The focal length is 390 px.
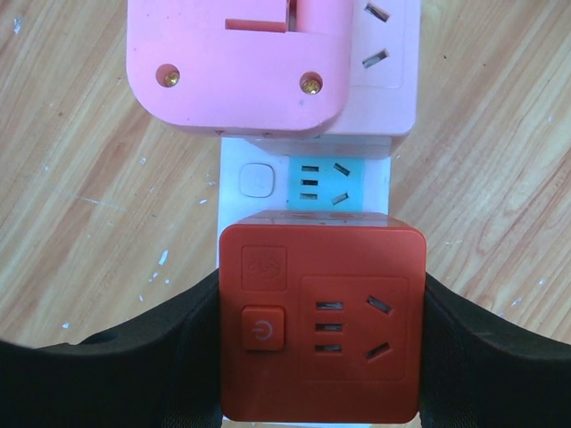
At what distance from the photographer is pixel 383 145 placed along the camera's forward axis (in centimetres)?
13.1

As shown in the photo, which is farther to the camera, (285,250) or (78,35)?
(78,35)

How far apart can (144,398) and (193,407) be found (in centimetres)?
2.7

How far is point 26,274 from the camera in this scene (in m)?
0.234

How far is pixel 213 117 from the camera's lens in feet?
0.326

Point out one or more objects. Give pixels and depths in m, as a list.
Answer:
- red cube plug [323, 325]: 0.108 m

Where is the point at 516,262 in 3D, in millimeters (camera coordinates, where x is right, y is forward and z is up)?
(120, 188, -25)

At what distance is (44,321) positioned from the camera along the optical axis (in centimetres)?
23.3

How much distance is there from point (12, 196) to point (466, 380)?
0.825 feet

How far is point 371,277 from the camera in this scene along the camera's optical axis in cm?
10.6

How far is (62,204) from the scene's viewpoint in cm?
22.9

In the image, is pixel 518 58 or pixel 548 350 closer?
pixel 548 350

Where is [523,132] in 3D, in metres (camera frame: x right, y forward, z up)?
(0.122, 0.185, 0.042)

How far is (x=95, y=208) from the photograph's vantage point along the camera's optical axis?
225mm

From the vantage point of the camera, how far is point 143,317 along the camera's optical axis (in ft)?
0.308

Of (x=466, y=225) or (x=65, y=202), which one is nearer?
(x=466, y=225)

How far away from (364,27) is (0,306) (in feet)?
0.816

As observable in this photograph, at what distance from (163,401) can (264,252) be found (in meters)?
0.045
